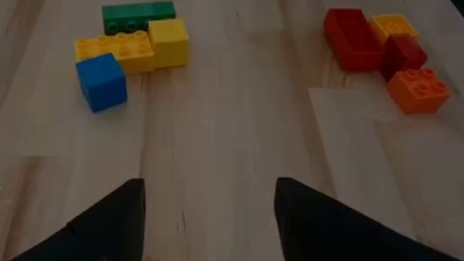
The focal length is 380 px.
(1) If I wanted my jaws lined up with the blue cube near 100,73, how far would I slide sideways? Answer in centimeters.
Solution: 7.0 cm left.
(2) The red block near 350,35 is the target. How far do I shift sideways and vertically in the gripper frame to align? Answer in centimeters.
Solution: Move 14.2 cm right and 2.4 cm up.
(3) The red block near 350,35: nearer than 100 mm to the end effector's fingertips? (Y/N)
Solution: N.
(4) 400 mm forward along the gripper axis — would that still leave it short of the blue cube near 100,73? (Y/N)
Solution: N.
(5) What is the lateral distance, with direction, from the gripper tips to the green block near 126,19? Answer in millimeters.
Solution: Roughly 57 mm left.
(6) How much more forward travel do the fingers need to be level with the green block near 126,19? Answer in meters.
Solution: About 0.240 m along the axis.
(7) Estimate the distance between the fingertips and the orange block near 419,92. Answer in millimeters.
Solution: My estimate: 267 mm.
